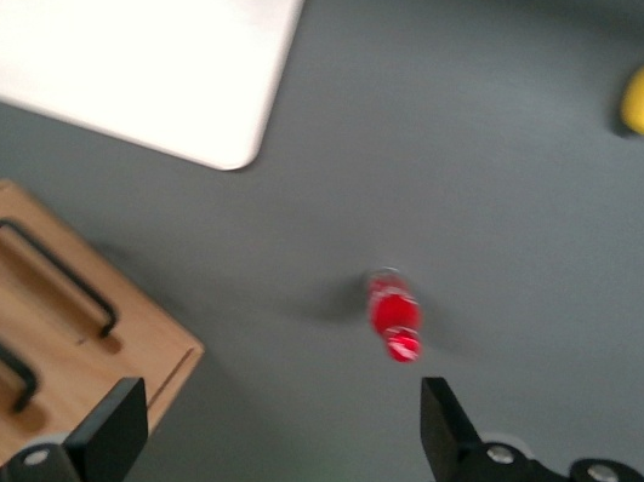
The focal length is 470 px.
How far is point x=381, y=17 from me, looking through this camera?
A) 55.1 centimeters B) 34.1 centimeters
A) 55.1 centimeters
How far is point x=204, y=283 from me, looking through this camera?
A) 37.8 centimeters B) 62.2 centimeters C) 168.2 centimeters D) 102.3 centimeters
B) 62.2 centimeters
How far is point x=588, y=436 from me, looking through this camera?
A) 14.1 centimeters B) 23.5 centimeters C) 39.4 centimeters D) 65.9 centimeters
D) 65.9 centimeters
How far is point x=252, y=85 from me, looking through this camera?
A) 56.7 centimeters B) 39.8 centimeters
A) 56.7 centimeters
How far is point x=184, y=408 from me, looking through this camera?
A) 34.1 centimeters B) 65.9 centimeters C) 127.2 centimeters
B) 65.9 centimeters
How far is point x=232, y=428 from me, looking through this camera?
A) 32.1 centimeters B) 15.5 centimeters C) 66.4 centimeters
C) 66.4 centimeters
